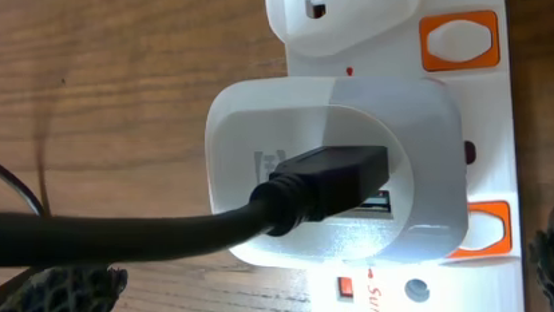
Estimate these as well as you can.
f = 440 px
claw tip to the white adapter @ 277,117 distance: 3.3 centimeters
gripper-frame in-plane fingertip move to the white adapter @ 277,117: left by 0.7 centimeters, up by 2.4 centimeters
